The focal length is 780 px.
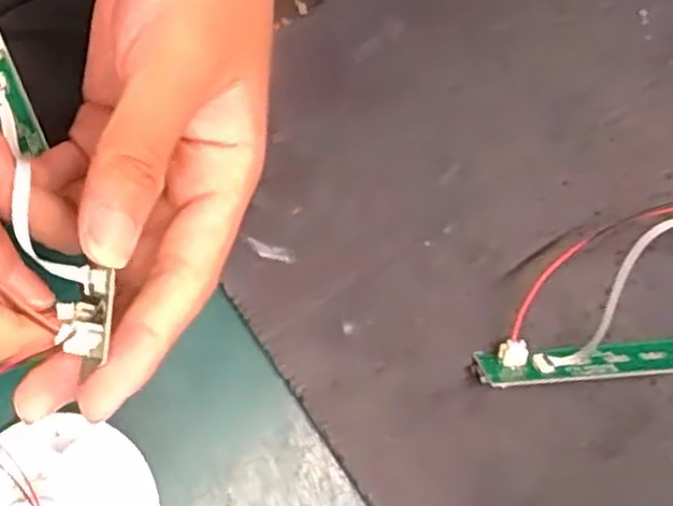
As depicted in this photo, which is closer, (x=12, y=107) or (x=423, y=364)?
(x=12, y=107)

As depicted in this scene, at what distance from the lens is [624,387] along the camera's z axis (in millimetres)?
327

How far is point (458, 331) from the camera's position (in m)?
0.319

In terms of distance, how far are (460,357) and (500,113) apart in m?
0.101

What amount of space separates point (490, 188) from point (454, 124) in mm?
30

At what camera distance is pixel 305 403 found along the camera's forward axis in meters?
0.300

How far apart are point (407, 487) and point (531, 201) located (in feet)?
0.402

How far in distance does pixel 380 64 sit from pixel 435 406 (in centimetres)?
14.0

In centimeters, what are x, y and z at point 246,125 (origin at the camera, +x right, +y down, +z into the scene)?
(-2.6, -3.6, 22.5)

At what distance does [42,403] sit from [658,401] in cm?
23.9

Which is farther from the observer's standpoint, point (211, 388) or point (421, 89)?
point (421, 89)

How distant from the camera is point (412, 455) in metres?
0.305

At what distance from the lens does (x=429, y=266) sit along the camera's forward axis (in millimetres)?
322

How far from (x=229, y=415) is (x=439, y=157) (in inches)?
5.28

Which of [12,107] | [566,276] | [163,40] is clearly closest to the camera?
[163,40]

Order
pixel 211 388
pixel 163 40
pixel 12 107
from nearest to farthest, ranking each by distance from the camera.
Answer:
pixel 163 40 → pixel 12 107 → pixel 211 388

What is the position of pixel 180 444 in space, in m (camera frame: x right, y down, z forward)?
(-0.059, 0.073, 0.291)

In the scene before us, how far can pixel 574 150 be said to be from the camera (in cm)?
34.1

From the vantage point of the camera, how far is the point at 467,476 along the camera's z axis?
0.309 m

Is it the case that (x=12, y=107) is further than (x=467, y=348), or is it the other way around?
(x=467, y=348)

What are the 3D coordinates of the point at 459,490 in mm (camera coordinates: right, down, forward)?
(45, 89, 307)

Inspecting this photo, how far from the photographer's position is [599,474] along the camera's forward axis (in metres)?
0.320

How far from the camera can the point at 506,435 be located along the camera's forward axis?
0.314 meters
